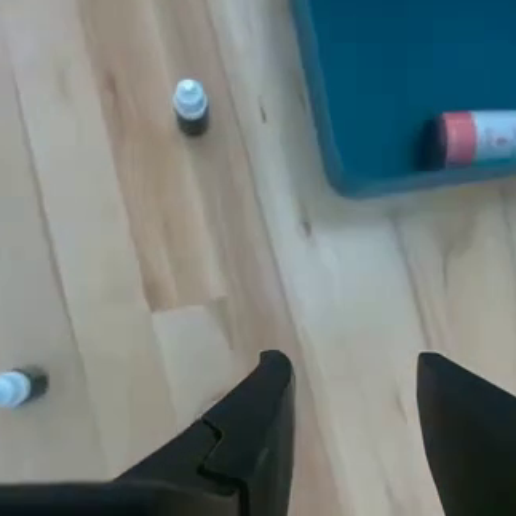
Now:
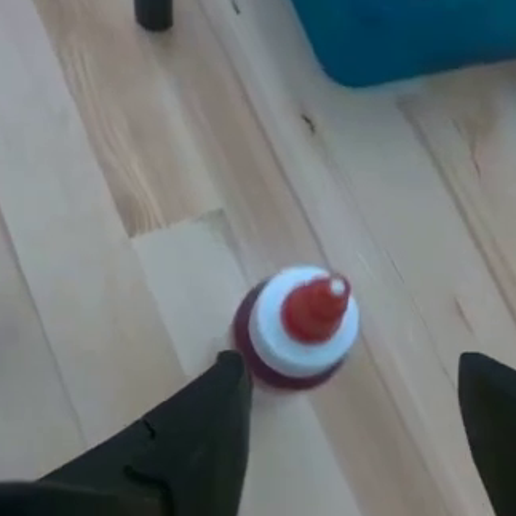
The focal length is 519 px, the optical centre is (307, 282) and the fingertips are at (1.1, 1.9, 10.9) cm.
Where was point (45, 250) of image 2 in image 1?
[91, 318]
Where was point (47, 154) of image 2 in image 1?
[99, 241]
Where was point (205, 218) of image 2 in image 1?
[210, 304]
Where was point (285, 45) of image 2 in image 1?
[299, 153]
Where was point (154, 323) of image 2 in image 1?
[161, 382]
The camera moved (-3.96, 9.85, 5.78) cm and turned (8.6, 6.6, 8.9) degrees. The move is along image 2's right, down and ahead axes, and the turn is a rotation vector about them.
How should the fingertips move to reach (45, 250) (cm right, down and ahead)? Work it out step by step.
Same point in image 1: (91, 318)
Lens distortion: small
Without the rotation = (91, 318) rotated by (-8.6, -6.6, -8.9) degrees = (25, 443)
Disparity in y = 443 − 250 = 193 px
Pixels from centre = 443 − 282 = 161 px
Depth = (focal length × move down − pixels from centre × move ahead) ÷ disparity = (519 × 9.85 − 161 × 5.78) ÷ 193 = (5112.15 − 930.58) ÷ 193 = 4181.57 ÷ 193 = 21.7 cm
Right of the camera = (x − centre x) × depth ÷ focal length = (45 − 307) × 21.7 ÷ 519 = -11.0 cm
Down from the camera = (y − centre y) × depth ÷ focal length = (250 − 282) × 21.7 ÷ 519 = -1.3 cm
From the fingertips = (right, down, depth) − fingertips = (-11.0, -1.3, 21.7) − (1.1, 1.9, 10.9) = (-12.1, -3.2, 10.8) cm
Would the fingertips close on that exact spot? no
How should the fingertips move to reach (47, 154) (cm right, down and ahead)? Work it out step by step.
Same point in image 1: (99, 241)
Lens distortion: small
Without the rotation = (99, 241) rotated by (-8.6, -6.6, -8.9) degrees = (27, 358)
Disparity in y = 358 − 154 = 204 px
Pixels from centre = 358 − 282 = 76 px
Depth = (focal length × move down − pixels from centre × move ahead) ÷ disparity = (519 × 9.85 − 76 × 5.78) ÷ 204 = (5112.15 − 439.28) ÷ 204 = 4672.87 ÷ 204 = 22.9 cm
Right of the camera = (x − centre x) × depth ÷ focal length = (47 − 307) × 22.9 ÷ 519 = -11.5 cm
Down from the camera = (y − centre y) × depth ÷ focal length = (154 − 282) × 22.9 ÷ 519 = -5.6 cm
From the fingertips = (right, down, depth) − fingertips = (-11.5, -5.6, 22.9) − (1.1, 1.9, 10.9) = (-12.6, -7.5, 12.0) cm
Would the fingertips close on that exact spot? no
